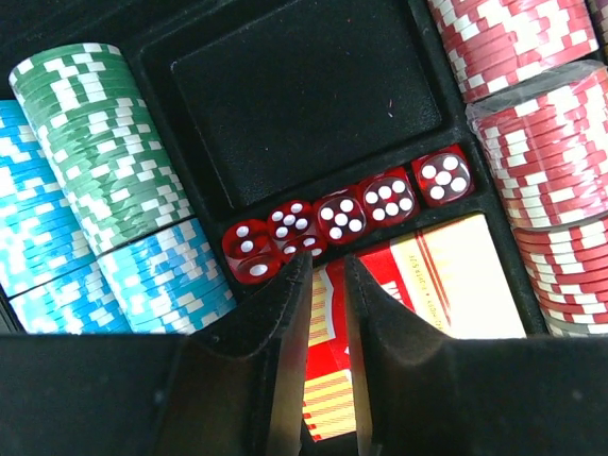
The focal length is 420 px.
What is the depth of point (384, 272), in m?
0.149
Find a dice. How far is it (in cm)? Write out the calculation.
Pixel: (253, 257)
Edge pixels: (227, 263), (273, 241)
Size in the image = √((273 − 227)² + (263 − 241)²) = 51 px
Physical size ≈ 1.8 cm
Distance = focal length × physical size / size in the image = 420 × 1.8 / 51 = 14.8 cm
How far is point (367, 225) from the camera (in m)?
0.149
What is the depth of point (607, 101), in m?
0.114
